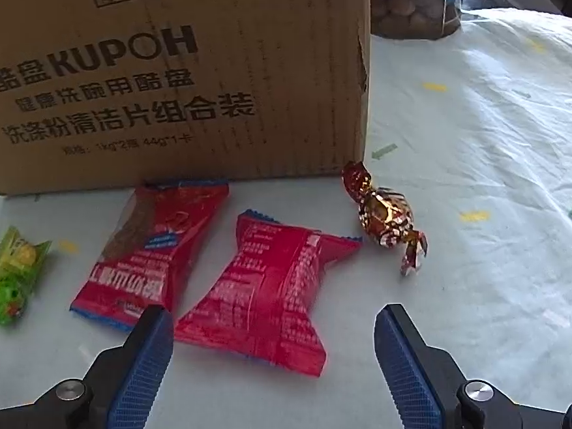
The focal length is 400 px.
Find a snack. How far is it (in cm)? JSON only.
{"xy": [255, 311], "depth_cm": 13.4}
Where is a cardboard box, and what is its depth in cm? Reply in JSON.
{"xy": [175, 19], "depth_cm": 12.7}
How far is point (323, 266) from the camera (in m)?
0.17
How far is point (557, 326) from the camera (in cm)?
13.5
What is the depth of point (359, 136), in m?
0.17
